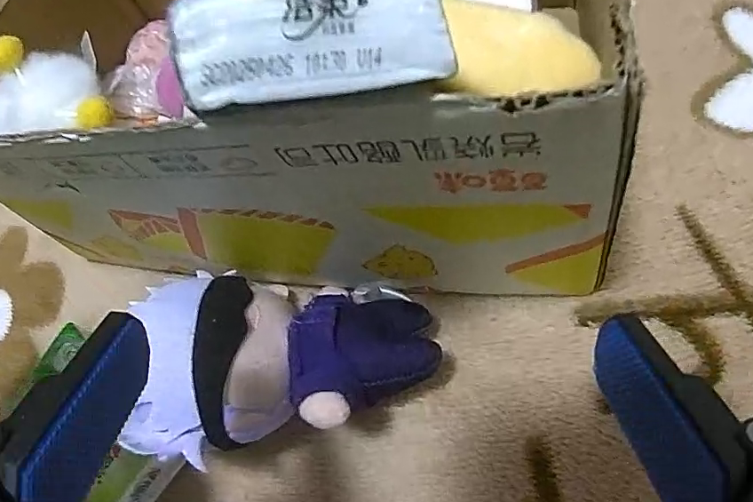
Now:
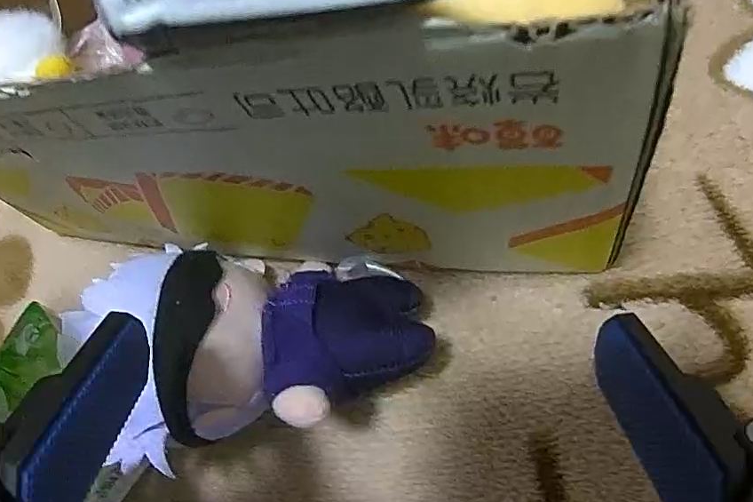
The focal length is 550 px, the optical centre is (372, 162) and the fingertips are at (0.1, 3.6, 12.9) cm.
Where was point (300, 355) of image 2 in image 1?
[323, 367]
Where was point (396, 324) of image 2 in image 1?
[408, 340]
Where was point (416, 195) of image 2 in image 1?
[425, 230]
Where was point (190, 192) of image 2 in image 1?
[225, 225]
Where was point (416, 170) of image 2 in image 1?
[425, 208]
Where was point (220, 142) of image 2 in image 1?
[258, 184]
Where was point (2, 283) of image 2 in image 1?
[33, 306]
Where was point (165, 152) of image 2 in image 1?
[207, 191]
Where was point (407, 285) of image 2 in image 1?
[416, 307]
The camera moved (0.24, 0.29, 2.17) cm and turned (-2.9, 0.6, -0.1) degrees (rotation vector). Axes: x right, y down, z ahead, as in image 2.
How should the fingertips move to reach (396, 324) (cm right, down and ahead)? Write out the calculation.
Same point in image 1: (408, 340)
Lens distortion: too large to triangulate
Estimated depth ≈ 14.4 cm
Right of the camera ≈ 0.6 cm
Down from the camera ≈ 4.4 cm
Offset = (right, down, depth) − fingertips = (0.6, 4.4, 14.4) − (0.1, 3.6, 12.9) = (0.5, 0.8, 1.5) cm
Between the fingers? maybe
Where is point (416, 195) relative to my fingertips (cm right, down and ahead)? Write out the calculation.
Same point in image 1: (425, 230)
Lens distortion: small
Without the rotation = (425, 230) rotated by (2.9, -0.6, 0.1) degrees = (419, 202)
Disparity in y = 202 − 195 = 7 px, too small to triangulate
Estimated depth ≈ 12.4 cm
Right of the camera = (x − centre x) × depth ÷ focal length = (416 − 372) × 12.4 ÷ 550 = 1.0 cm
Down from the camera = (y − centre y) × depth ÷ focal length = (195 − 162) × 12.4 ÷ 550 = 0.7 cm
Offset = (right, down, depth) − fingertips = (1.0, 0.7, 12.4) − (0.1, 3.6, 12.9) = (0.9, -2.9, -0.5) cm
Between the fingers? no
